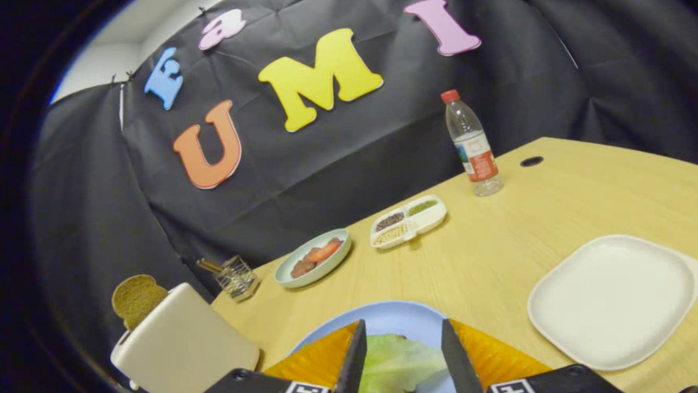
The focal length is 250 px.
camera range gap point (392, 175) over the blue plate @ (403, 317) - 59 centimeters.
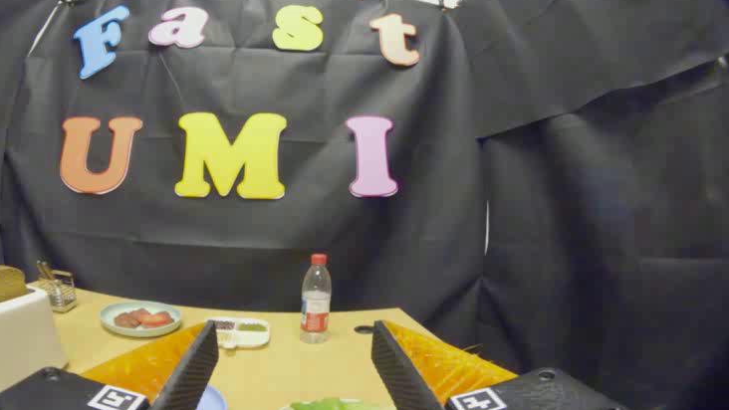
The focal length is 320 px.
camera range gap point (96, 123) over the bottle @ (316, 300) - 13 centimeters.
